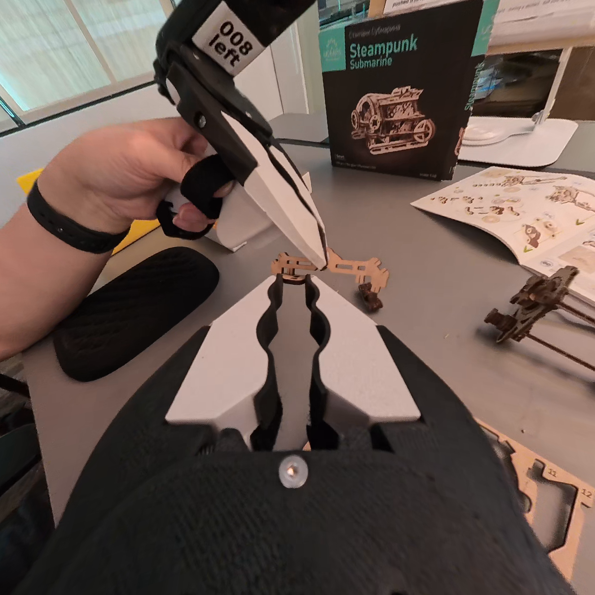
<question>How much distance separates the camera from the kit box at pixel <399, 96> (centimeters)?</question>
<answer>The kit box at pixel <399, 96> sits about 31.6 centimeters away.</answer>
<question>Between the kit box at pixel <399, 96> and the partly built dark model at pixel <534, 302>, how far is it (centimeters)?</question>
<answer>Roughly 29.7 centimeters.</answer>
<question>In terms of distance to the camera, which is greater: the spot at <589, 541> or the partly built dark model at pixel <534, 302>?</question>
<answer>I'd go with the partly built dark model at pixel <534, 302>.</answer>
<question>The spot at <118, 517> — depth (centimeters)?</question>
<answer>Roughly 4.4 centimeters from the viewpoint.</answer>
